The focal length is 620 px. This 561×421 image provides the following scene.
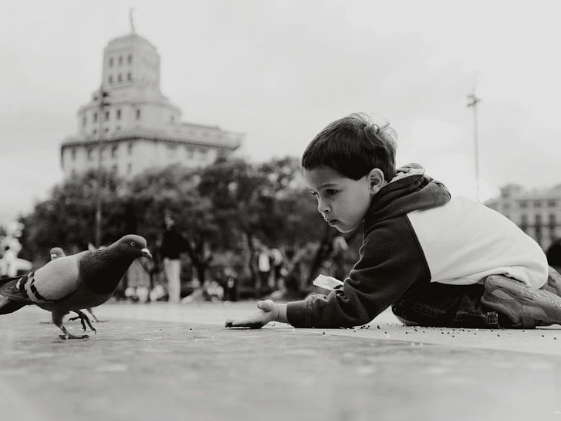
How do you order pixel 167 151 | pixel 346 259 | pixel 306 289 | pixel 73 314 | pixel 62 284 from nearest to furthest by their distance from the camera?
pixel 62 284
pixel 73 314
pixel 306 289
pixel 346 259
pixel 167 151

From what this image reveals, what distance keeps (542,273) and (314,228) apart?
33.6 m

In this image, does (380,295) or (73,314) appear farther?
(73,314)

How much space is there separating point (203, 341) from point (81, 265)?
28.3 inches

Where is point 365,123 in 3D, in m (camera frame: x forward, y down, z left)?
(3.09, -0.43, -0.42)

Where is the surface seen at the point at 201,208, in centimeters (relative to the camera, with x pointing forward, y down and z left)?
(3727, -9, 470)

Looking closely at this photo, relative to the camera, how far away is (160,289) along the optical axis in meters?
30.5

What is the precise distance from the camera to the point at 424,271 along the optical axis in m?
2.87

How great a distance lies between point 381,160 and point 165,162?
77.0m

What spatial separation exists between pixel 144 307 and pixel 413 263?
7.89 metres

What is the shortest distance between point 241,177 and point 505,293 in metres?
35.6

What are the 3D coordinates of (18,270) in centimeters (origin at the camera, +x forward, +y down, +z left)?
(3586, 344, 1497)

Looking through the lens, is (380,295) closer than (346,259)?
Yes

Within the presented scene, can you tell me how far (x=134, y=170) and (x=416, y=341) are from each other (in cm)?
7850

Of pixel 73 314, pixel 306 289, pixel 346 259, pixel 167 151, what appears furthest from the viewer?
pixel 167 151

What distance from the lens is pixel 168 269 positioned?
12635 mm

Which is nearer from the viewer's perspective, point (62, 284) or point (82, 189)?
point (62, 284)

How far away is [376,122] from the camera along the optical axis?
3.16 meters

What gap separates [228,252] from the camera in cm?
4905

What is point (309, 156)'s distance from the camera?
3057 mm

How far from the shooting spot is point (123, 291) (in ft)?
111

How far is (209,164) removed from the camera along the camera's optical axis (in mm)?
40460

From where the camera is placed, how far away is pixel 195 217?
37.2m
